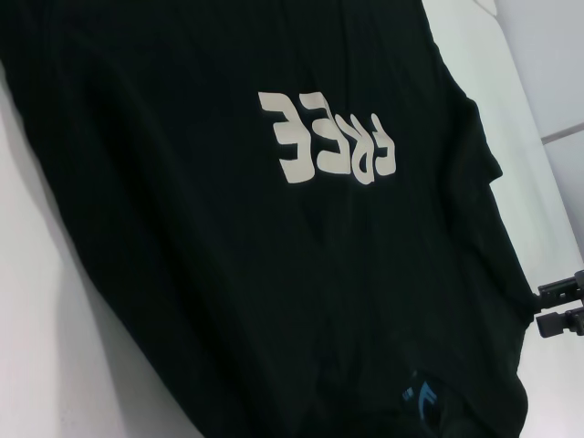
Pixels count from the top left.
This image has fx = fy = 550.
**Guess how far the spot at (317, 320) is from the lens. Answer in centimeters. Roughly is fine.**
27 centimeters.

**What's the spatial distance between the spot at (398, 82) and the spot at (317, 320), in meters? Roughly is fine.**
0.26 meters.

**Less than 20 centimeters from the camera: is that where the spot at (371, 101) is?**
No.

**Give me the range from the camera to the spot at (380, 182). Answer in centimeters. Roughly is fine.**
38 centimeters.

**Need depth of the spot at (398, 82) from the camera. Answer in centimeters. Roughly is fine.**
46 centimeters.

